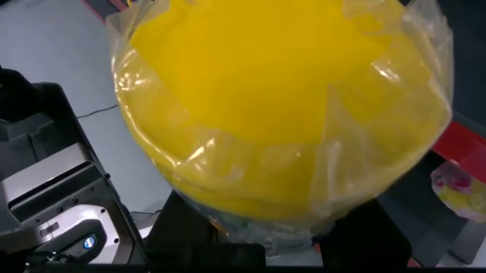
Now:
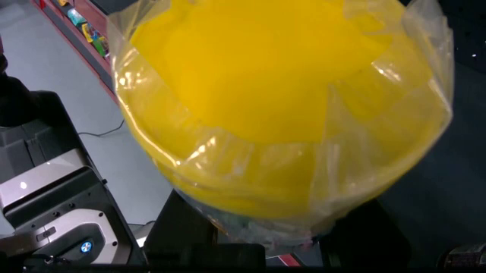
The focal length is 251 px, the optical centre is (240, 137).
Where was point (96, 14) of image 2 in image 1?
out of view
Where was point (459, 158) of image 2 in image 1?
out of view
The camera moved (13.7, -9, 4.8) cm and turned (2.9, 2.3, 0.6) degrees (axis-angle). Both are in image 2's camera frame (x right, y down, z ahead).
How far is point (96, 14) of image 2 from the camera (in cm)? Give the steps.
In image 1: out of view, so can't triangulate
Depth ≈ 49.2 cm
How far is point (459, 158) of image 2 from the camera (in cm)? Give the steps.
In image 1: out of view, so can't triangulate
Depth ≈ 27.3 cm
